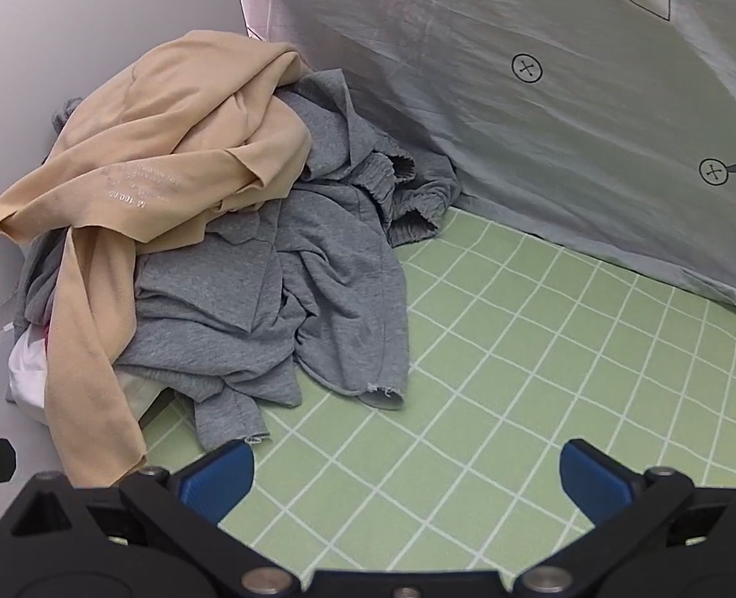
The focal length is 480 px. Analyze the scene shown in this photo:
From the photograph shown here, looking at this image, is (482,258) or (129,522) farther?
(482,258)

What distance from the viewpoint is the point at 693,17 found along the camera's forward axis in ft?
0.822

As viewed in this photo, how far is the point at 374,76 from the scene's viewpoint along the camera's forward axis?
1.687ft

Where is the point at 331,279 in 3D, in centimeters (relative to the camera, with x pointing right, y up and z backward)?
(-2.8, 1.5, -37.4)

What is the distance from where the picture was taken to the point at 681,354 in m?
0.330

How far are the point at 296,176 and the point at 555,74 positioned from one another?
9.46 inches

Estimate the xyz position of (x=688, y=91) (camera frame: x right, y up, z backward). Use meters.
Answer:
(0.251, 0.172, -0.293)

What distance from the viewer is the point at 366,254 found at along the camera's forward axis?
40.7 centimetres

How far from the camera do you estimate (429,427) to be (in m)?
0.314

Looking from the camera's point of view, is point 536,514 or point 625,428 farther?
point 625,428

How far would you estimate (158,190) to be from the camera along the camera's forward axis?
0.913 ft

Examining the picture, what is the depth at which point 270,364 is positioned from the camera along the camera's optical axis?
0.330m

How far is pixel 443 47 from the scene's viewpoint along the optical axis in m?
0.421

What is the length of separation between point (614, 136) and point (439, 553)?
363 mm

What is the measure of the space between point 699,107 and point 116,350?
0.462 metres

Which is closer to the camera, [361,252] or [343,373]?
[343,373]

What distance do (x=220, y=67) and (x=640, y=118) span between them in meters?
0.348

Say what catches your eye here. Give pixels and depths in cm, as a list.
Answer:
- green grid-patterned sheet (529, 342): 35.8 cm
